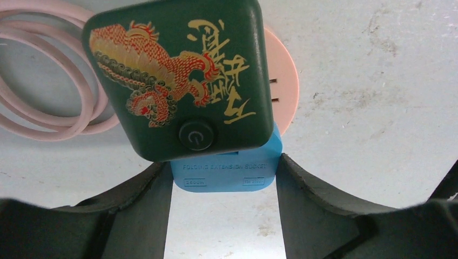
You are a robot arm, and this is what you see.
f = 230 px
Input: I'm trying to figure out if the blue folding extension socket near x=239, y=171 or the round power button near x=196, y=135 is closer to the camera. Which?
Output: Measured from the camera, the closer of the blue folding extension socket near x=239, y=171 and the round power button near x=196, y=135 is the round power button.
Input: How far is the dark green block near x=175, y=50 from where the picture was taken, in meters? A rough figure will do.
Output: Seen from the camera, the dark green block near x=175, y=50 lies at a depth of 0.07 meters.
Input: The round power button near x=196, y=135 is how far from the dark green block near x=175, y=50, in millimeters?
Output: From the dark green block near x=175, y=50 to the round power button near x=196, y=135 it is 30 millimeters.
